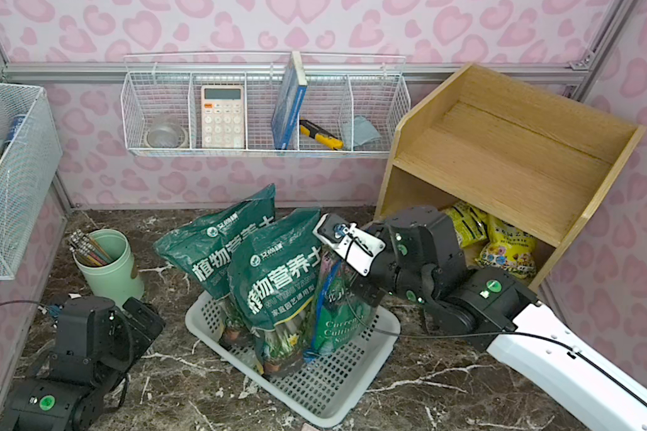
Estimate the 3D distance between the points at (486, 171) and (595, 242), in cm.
36.9
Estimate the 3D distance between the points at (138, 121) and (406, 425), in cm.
82.6
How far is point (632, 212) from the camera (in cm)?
89.5
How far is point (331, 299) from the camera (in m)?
0.75
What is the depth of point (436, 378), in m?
0.93
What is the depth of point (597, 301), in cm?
99.0
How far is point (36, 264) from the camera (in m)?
1.14
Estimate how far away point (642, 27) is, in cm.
86.1
